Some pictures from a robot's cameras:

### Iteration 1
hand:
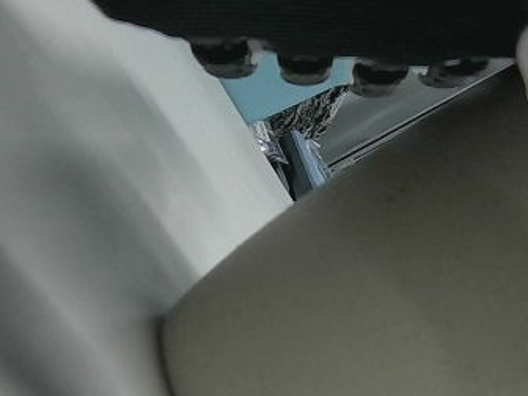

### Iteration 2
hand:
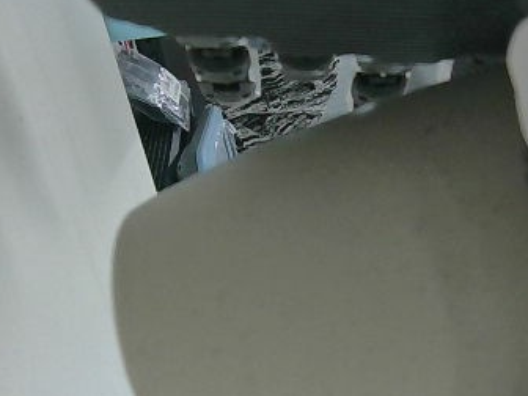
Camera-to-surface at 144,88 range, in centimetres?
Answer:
About 69.0 centimeters from the camera.
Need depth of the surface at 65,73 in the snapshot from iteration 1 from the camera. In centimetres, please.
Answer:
Estimated at 21.3 centimeters.
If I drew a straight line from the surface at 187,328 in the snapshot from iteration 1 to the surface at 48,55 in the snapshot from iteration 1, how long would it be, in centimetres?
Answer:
I get 9.4 centimeters.
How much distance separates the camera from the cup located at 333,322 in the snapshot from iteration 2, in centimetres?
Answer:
Its depth is about 10.8 centimeters.
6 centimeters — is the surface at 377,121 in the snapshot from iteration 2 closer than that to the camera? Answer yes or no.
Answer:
No.
